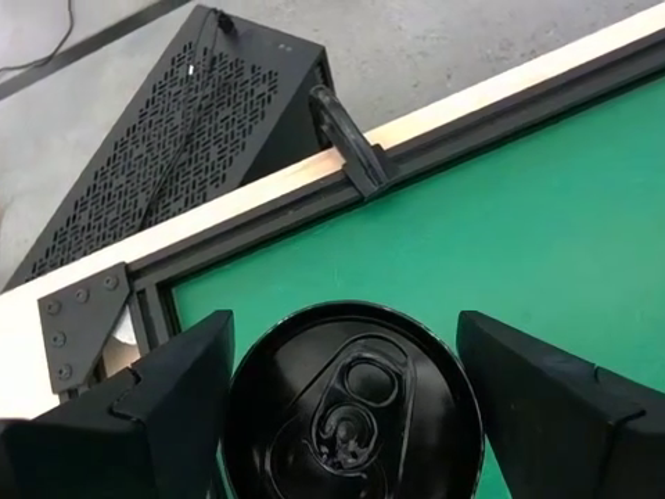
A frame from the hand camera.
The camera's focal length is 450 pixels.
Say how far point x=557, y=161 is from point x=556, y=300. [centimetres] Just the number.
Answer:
8
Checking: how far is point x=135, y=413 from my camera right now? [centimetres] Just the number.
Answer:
6
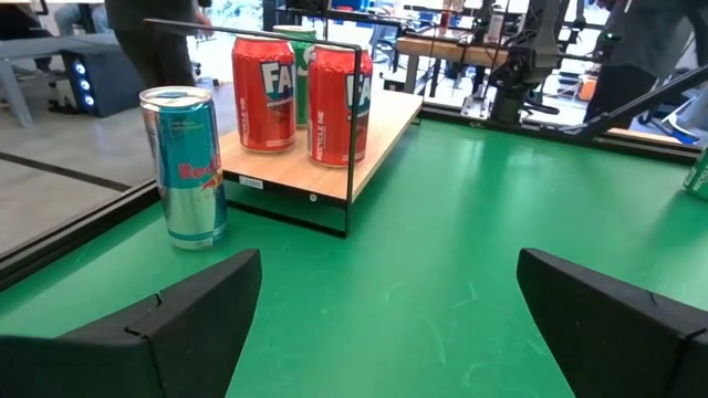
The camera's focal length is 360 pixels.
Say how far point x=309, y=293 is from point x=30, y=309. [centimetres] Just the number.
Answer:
21
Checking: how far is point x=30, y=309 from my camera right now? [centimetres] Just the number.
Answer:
26
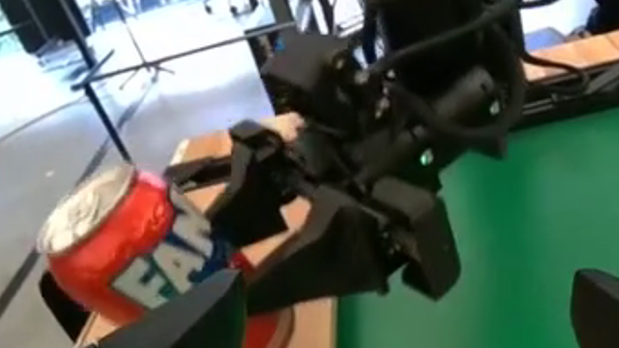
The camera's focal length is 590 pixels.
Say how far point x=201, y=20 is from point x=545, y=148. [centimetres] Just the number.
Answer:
317
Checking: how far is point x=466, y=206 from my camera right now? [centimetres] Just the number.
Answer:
54
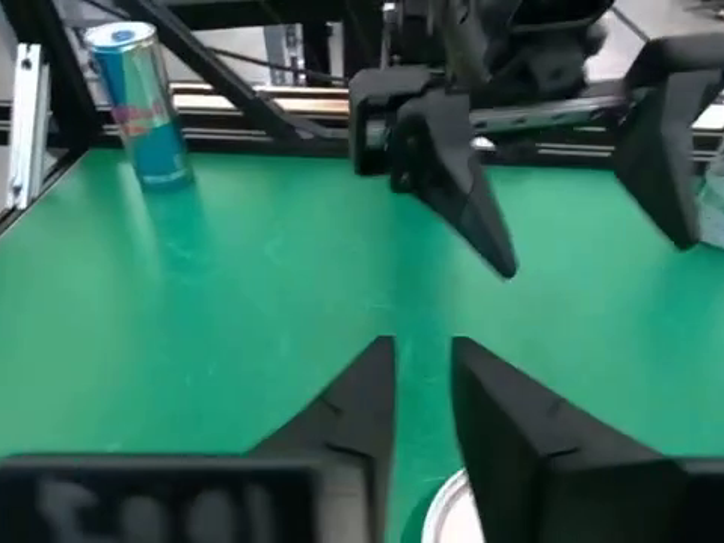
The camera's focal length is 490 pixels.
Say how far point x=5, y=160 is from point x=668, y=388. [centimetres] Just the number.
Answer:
63
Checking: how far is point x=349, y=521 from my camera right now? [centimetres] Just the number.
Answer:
4
